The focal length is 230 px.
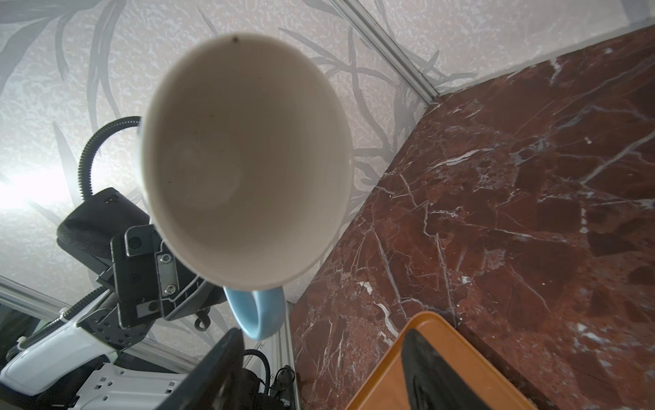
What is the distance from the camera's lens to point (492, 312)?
0.253 meters

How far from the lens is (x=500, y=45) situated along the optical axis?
0.451 m

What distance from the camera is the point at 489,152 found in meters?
0.375

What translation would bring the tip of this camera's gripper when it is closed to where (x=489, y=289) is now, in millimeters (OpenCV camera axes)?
(200, 39, 173)

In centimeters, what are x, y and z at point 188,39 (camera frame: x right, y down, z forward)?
(-30.9, -37.3, 54.7)

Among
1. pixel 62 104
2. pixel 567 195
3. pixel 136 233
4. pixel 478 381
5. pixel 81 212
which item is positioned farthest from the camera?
pixel 62 104

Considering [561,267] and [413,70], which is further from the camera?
[413,70]

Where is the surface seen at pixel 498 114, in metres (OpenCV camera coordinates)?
(0.315, -0.150, 0.402)

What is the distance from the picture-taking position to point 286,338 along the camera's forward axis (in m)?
0.602

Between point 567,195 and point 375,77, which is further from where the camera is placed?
point 375,77

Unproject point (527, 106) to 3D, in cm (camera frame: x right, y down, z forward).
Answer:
(32.9, -14.7, 36.1)

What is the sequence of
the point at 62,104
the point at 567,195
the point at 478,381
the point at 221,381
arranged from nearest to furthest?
the point at 221,381 → the point at 478,381 → the point at 567,195 → the point at 62,104

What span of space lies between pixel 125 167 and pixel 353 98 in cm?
61.7

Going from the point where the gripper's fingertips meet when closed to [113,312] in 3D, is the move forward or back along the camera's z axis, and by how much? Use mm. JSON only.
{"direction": "forward", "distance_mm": 147}

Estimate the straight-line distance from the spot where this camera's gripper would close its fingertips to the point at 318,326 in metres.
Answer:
0.465

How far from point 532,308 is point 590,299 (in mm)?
42

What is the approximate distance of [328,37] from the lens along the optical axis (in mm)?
609

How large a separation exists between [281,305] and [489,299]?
0.890 ft

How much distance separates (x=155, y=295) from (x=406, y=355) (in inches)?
7.11

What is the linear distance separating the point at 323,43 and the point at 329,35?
2.7 cm

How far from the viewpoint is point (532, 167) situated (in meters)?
0.303

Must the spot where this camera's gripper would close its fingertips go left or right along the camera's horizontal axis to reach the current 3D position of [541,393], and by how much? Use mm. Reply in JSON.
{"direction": "right", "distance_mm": 189}

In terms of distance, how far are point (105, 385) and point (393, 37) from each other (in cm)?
88.3

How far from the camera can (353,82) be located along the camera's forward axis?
25.41 inches

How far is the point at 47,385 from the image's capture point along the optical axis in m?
0.292

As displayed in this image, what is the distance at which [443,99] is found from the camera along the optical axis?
1.939 ft
